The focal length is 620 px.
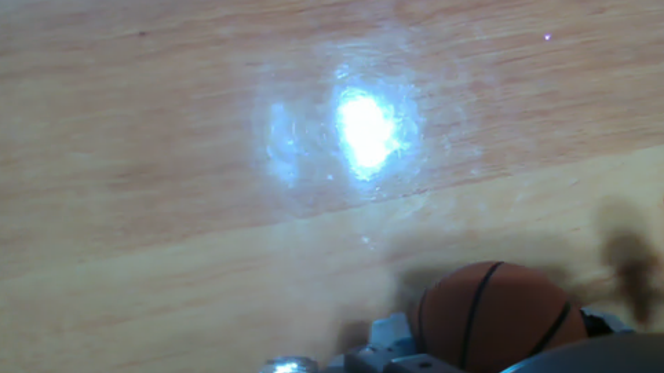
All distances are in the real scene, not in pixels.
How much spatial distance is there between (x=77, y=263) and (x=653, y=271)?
329 millimetres

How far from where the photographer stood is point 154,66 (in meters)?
0.37

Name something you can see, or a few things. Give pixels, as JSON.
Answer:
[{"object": "basketball", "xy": [493, 317]}]

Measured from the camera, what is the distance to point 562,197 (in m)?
0.35

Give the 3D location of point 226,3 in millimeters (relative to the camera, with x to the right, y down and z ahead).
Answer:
(-60, -106, 366)

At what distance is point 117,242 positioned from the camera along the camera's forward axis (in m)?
0.37

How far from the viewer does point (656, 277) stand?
344 millimetres

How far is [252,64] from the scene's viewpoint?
1.195 ft

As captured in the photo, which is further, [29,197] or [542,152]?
[29,197]

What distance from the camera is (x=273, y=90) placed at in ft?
1.19

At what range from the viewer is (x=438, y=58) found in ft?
1.17

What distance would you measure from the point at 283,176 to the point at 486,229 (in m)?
0.12

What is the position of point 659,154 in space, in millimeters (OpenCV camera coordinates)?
(187, -18, 345)

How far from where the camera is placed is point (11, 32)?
14.80 inches

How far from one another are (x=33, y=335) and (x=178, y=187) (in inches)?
4.62

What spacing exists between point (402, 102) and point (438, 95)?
21 millimetres

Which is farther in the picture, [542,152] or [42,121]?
[42,121]
